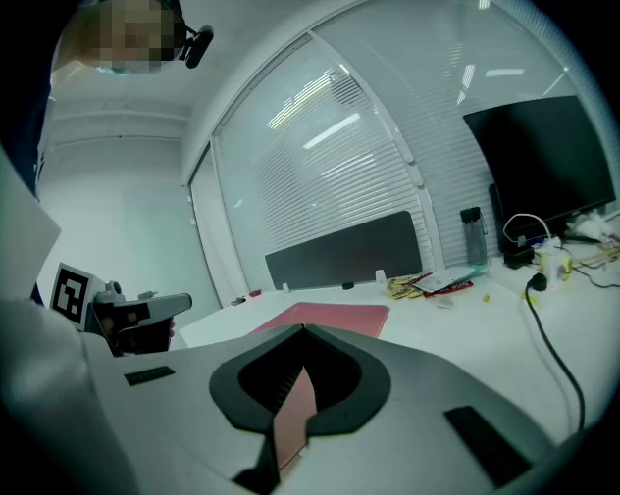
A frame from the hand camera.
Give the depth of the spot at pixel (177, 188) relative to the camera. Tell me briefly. Roughly 1523 mm.
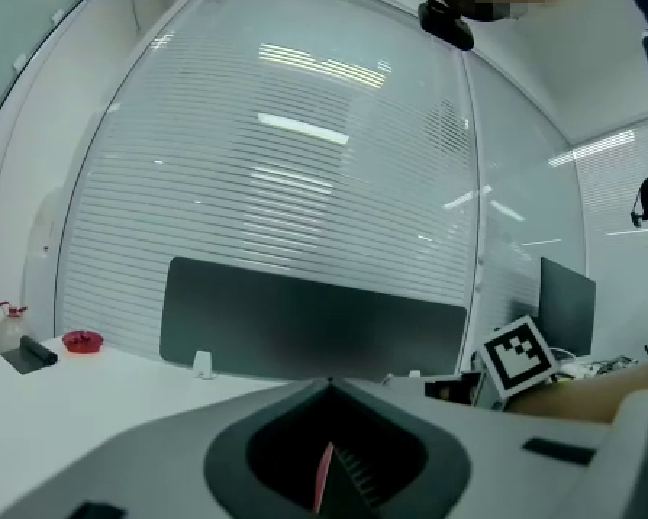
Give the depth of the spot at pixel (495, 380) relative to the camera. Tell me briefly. Roughly 153 mm.
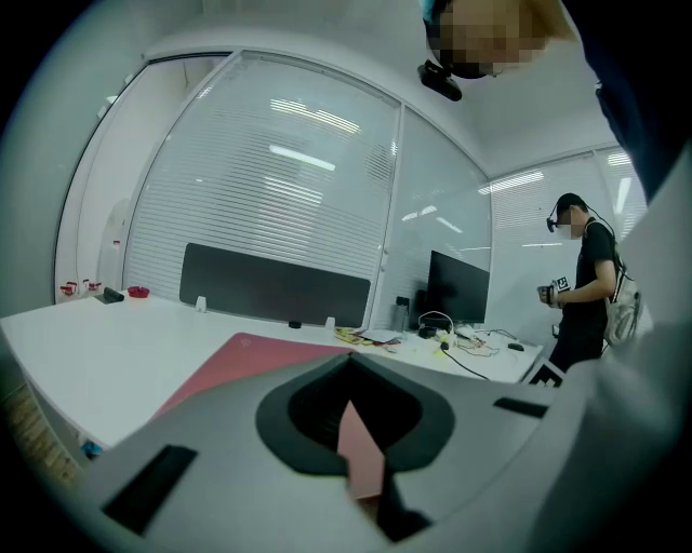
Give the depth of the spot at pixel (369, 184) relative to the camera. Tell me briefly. Roughly 789 mm.
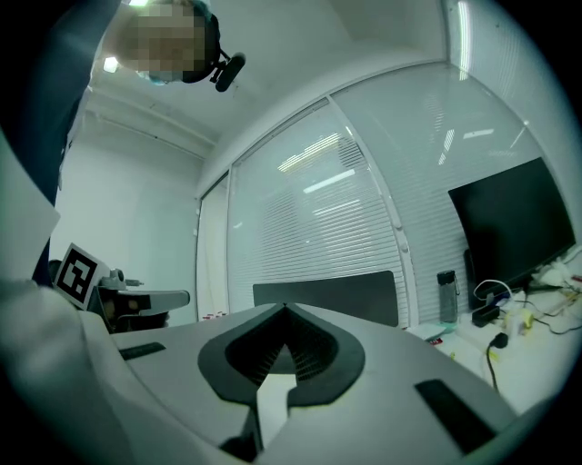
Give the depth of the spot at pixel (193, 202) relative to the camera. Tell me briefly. Roughly 1878 mm.
